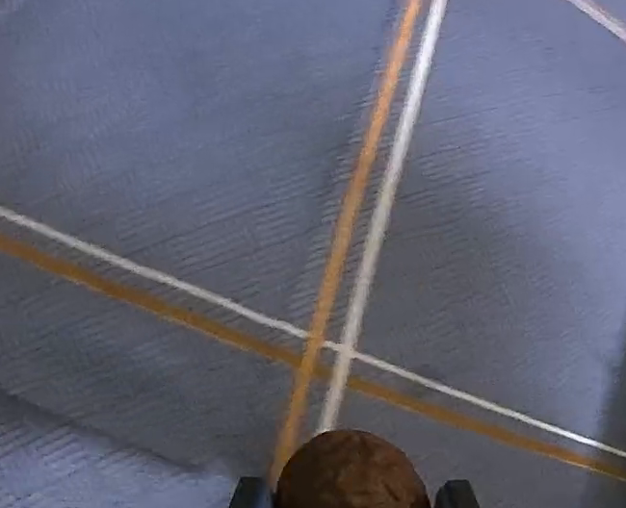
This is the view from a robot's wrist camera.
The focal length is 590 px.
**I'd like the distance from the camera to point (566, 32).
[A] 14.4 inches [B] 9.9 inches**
B

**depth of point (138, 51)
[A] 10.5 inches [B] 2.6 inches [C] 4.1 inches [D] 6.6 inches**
D

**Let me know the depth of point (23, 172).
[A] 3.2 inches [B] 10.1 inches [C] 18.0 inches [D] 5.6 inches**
D

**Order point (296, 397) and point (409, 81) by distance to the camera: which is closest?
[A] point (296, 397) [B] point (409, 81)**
A

